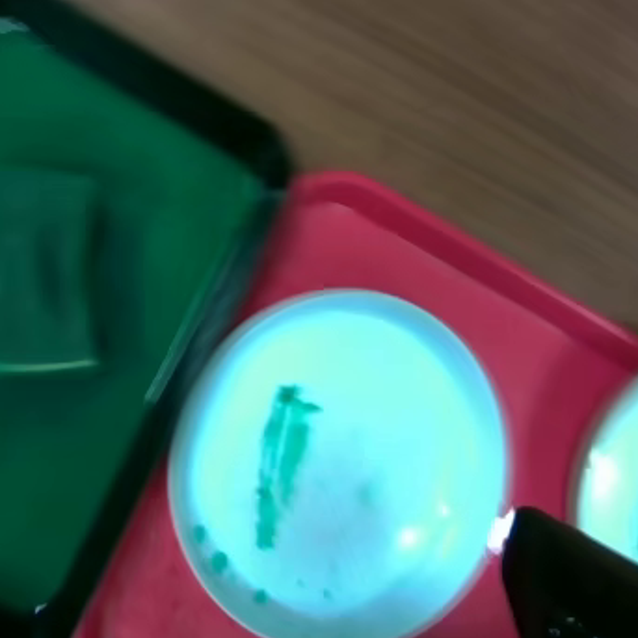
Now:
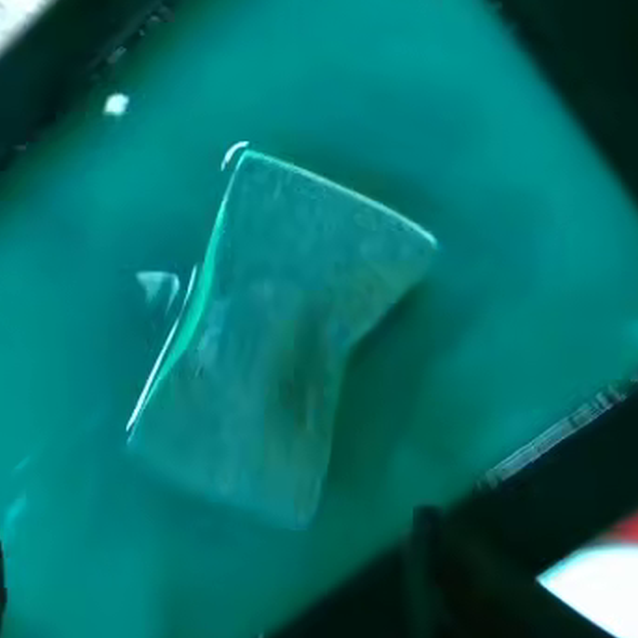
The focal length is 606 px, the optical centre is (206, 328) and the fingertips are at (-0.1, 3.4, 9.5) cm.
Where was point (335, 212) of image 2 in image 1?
[27, 184]
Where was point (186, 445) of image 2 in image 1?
[4, 345]
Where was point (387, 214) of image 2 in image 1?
[55, 173]
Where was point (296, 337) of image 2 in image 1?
[37, 254]
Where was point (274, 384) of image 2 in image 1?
[37, 286]
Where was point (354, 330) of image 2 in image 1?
[69, 242]
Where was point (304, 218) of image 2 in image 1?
[10, 194]
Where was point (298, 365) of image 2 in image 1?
[45, 269]
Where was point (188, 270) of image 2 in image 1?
out of view
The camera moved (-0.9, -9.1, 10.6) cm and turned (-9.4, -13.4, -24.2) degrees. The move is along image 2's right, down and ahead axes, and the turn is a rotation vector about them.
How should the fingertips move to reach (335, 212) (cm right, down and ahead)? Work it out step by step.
Same point in image 1: (27, 184)
Lens distortion: small
With the camera's turn undone = (27, 184) rotated by (9.4, 13.4, 24.2) degrees = (261, 48)
Parallax in y = 48 - 212 = -164 px
Pixels from centre = 48 - 328 = -280 px
Depth = (focal length × move down - pixels from centre × move ahead) / parallax = (606 × (-9.1) - (-280) × 10.6) / (-164) = (-5514.6 - (-2968)) / (-164) = -2546.6 / (-164) = 15.5 cm
Right of the camera = (x - centre x) × depth / focal length = (335 - 206) × 15.5 / 606 = 3.3 cm
Down from the camera = (y - centre y) × depth / focal length = (212 - 328) × 15.5 / 606 = -3.0 cm
Offset = (right, down, depth) - fingertips = (3.3, -3.0, 15.5) - (-0.1, 3.4, 9.5) = (3.4, -6.4, 6.0) cm
Between the fingers? no
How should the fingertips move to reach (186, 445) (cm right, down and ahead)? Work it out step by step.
Same point in image 1: (4, 345)
Lens distortion: small
With the camera's turn undone = (4, 345) rotated by (9.4, 13.4, 24.2) degrees = (178, 196)
Parallax in y = 196 - 445 = -249 px
Pixels from centre = 196 - 328 = -132 px
Depth = (focal length × move down - pixels from centre × move ahead) / parallax = (606 × (-9.1) - (-132) × 10.6) / (-249) = (-5514.6 - (-1399.2)) / (-249) = -4115.4 / (-249) = 16.5 cm
Right of the camera = (x - centre x) × depth / focal length = (186 - 206) × 16.5 / 606 = -0.5 cm
Down from the camera = (y - centre y) × depth / focal length = (445 - 328) × 16.5 / 606 = 3.2 cm
Offset = (right, down, depth) - fingertips = (-0.5, 3.2, 16.5) - (-0.1, 3.4, 9.5) = (-0.4, -0.2, 7.0) cm
Between the fingers? no
